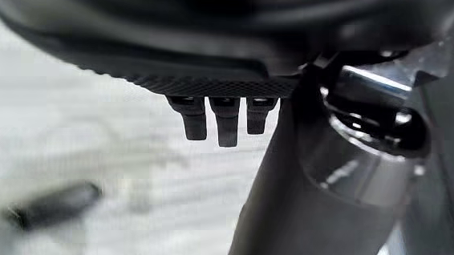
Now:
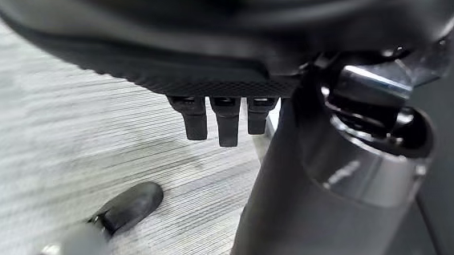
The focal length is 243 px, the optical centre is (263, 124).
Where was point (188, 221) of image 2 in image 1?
hidden
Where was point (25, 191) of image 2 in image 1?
[126, 167]
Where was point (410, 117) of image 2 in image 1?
on the gripper
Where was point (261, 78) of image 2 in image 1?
on the gripper
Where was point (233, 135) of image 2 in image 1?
on the gripper
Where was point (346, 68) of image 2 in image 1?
on the gripper
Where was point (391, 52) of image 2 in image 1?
on the gripper
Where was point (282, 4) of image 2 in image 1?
on the gripper
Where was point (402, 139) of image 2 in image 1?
on the gripper
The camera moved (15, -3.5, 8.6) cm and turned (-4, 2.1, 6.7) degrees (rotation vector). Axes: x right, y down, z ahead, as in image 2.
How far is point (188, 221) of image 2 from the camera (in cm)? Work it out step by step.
In image 1: hidden, so can't triangulate
Estimated depth ≈ 60.8 cm
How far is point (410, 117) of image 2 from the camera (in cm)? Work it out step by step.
In image 1: it moves with the camera, so can't triangulate
Estimated depth ≈ 7.5 cm
